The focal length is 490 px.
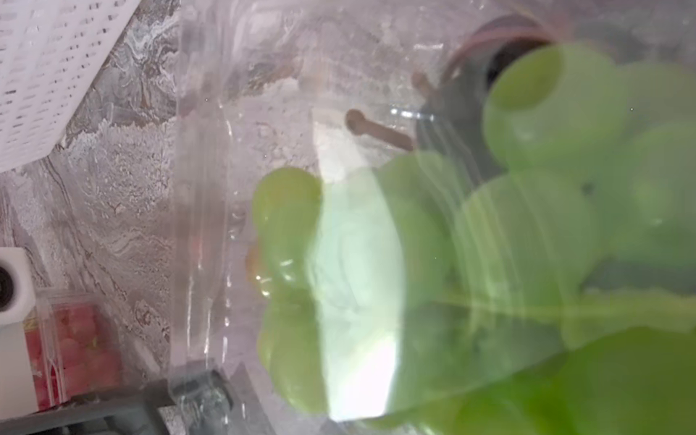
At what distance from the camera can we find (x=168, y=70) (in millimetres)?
242

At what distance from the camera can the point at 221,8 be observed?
0.21 metres

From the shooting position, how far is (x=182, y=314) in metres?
0.25

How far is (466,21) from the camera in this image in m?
0.15

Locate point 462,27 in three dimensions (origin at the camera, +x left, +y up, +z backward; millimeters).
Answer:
(-28, 47, -152)

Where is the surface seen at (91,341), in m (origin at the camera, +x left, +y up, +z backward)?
(0.177, -0.080, -0.304)

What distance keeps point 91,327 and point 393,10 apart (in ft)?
0.90

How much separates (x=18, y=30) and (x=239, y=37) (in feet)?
0.31

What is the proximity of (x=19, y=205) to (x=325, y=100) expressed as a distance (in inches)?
15.82

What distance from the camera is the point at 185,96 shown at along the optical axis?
0.23 m

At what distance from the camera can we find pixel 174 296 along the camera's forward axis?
0.25 metres

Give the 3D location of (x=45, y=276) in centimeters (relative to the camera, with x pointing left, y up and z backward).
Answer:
(27.9, -4.9, -39.9)

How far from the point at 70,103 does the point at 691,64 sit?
11.46 inches

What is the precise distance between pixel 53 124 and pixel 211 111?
0.503 ft

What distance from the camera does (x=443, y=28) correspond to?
155 millimetres

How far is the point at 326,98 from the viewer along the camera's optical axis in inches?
7.11

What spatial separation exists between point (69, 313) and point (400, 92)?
27.2 centimetres

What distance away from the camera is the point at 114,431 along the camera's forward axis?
127 mm
